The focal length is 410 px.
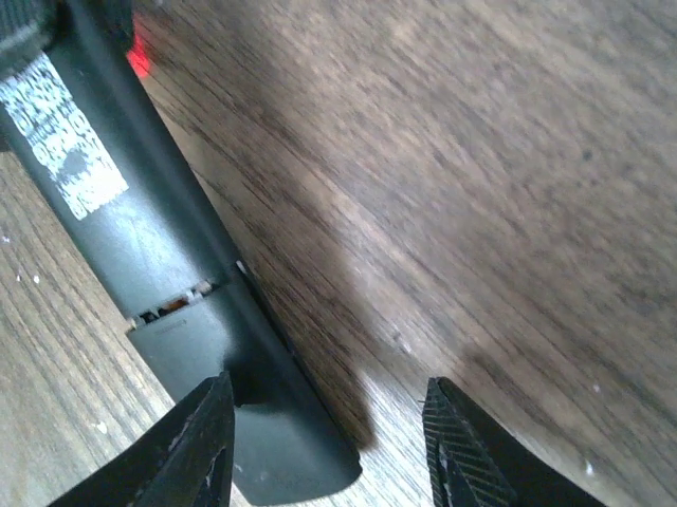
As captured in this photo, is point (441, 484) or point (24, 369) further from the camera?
point (24, 369)

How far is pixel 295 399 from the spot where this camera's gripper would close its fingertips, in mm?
13

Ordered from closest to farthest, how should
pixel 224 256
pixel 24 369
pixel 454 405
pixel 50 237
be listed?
pixel 454 405 < pixel 224 256 < pixel 50 237 < pixel 24 369

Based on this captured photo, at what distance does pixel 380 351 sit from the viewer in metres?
0.108

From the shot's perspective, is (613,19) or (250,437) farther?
(250,437)

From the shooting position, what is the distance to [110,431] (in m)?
0.165

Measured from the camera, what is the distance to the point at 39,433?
0.621 feet

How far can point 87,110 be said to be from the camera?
0.087m

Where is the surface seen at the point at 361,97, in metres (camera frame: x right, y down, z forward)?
(0.006, -0.039, 0.102)

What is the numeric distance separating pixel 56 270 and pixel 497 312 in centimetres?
16.9

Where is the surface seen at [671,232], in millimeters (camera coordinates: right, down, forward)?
(64, -4, 78)

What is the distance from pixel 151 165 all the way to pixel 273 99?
1.58 inches

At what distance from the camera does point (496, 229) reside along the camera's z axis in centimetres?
9.2

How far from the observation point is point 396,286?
0.104m

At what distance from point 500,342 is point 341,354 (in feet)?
0.137

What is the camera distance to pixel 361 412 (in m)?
0.113

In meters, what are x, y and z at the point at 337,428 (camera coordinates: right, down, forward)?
(0.000, 0.047, 0.109)

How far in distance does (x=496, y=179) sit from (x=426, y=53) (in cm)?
3.3

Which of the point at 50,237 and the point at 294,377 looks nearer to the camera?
the point at 294,377

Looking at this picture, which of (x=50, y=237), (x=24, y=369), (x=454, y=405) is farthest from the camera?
(x=24, y=369)

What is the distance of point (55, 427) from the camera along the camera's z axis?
7.19 inches

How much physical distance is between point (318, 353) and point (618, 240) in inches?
3.03

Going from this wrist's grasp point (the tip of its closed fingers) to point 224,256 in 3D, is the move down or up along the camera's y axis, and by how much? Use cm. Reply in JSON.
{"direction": "up", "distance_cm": 3.4}

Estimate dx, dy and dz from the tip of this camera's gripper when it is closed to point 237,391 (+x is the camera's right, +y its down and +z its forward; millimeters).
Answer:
(-26, -1, 5)

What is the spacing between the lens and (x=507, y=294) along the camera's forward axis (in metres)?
0.093

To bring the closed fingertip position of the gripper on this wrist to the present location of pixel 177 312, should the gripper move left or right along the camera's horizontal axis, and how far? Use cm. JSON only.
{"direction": "left", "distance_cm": 3.9}

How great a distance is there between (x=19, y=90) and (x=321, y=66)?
0.224 feet
